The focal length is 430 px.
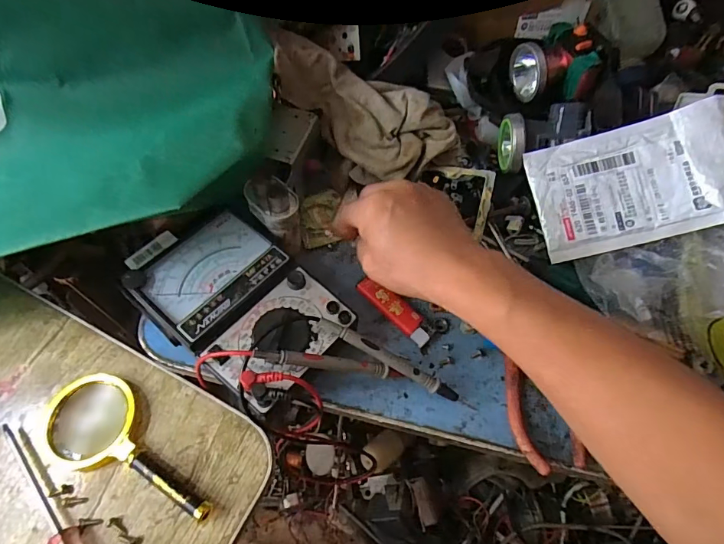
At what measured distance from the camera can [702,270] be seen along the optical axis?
372mm

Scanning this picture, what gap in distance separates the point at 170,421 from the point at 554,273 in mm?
355

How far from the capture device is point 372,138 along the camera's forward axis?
16.73 inches

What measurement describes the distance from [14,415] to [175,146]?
0.243m

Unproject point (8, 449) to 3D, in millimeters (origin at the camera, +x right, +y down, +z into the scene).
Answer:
(-265, 132, 322)

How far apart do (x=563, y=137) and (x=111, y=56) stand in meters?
0.426

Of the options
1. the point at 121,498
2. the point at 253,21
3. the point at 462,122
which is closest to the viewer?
the point at 121,498

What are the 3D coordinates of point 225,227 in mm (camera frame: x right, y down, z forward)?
(-123, -40, 388)

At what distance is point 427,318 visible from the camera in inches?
15.48

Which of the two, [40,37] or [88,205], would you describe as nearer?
[88,205]

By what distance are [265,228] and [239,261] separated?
0.127 ft

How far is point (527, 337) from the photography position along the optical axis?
0.276m

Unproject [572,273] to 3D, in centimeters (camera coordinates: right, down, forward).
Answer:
(19.2, 0.2, 39.4)

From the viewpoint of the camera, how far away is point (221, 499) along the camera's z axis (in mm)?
308

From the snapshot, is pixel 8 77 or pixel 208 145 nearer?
pixel 208 145

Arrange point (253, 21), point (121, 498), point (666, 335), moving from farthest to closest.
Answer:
point (253, 21), point (666, 335), point (121, 498)

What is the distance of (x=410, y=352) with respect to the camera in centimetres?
37.9

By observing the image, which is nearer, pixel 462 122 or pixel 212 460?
pixel 212 460

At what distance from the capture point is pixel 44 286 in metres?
0.597

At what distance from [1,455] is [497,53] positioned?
22.22 inches

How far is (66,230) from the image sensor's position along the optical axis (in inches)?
11.76

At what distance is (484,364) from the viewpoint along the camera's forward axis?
0.377 meters

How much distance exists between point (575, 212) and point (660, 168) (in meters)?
0.080
